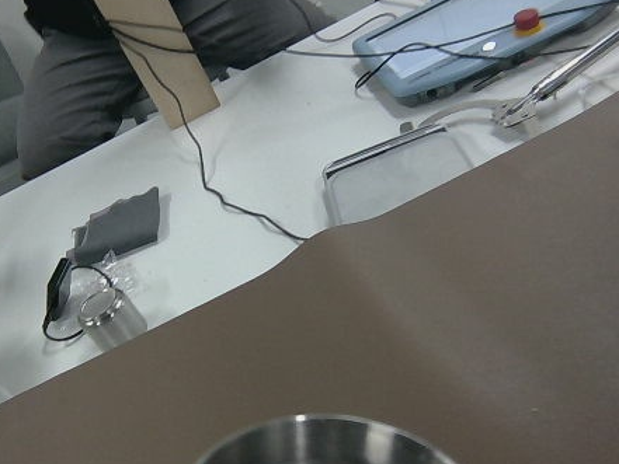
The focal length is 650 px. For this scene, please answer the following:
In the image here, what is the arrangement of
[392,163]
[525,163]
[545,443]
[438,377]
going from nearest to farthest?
[545,443] < [438,377] < [525,163] < [392,163]

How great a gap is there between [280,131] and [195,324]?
48.0 centimetres

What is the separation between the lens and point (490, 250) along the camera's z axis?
45.0 centimetres

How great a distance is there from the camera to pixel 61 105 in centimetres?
118.7

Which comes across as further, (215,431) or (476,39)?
(476,39)

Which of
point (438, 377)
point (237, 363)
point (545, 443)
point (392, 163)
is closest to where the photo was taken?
point (545, 443)

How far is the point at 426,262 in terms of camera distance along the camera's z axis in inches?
18.15

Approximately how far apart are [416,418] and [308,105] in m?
0.652

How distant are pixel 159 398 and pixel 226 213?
1.254ft

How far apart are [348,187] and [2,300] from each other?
0.488 metres

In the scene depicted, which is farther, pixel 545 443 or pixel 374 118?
pixel 374 118

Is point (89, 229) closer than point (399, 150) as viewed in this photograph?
No

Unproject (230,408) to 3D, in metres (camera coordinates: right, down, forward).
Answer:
(-0.051, 0.116, 0.420)

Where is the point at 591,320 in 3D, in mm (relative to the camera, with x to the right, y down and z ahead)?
(159, 50, 380)

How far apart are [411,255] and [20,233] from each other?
2.354 ft

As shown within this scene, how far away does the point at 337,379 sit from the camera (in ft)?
1.339

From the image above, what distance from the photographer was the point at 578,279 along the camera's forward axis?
0.405m

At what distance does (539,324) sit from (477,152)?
0.365m

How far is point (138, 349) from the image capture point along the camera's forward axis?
0.497 m

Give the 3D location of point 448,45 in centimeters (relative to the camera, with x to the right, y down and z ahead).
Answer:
(17.5, -23.6, 86.1)

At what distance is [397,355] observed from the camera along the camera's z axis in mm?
406

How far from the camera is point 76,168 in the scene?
1.083m

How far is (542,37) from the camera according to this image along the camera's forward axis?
803 mm
